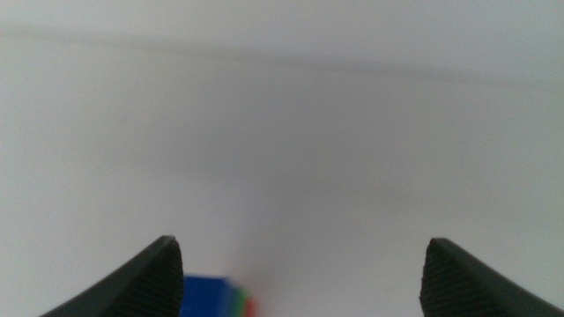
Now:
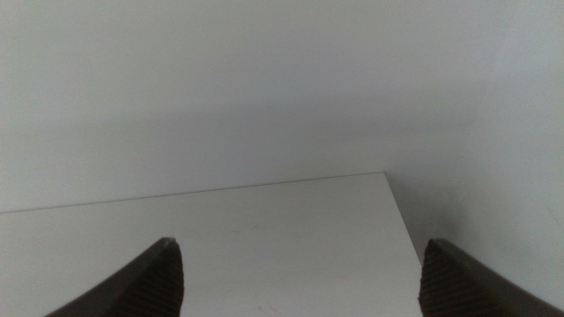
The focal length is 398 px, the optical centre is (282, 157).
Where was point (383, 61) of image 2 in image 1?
out of view
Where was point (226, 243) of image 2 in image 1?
[427, 166]
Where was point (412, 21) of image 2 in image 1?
out of view
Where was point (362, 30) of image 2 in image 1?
out of view
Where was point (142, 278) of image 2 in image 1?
on the gripper
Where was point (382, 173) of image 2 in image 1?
out of view
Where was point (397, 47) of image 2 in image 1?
out of view
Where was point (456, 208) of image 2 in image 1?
out of view
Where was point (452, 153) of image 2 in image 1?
out of view
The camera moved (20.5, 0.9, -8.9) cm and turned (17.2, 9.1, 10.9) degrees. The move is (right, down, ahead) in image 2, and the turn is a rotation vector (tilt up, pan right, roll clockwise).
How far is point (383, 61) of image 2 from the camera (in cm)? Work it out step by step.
Match in image 1: out of view, so can't triangulate
Depth by eye ≈ 55.1 cm
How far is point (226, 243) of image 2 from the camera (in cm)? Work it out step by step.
Match in image 1: (427, 166)
Lens distortion: small
With the camera's turn undone = (427, 166) rotated by (-17.2, -9.1, -10.9) degrees = (374, 264)
Disparity in x = 374 - 226 = 148 px
Pixels from centre = 374 - 282 = 92 px
Depth = (focal length × move right - pixels from centre × move ahead) / disparity = (398 × 20.5 - 92 × (-8.9)) / 148 = (8159 - (-818.8)) / 148 = 8977.8 / 148 = 60.7 cm
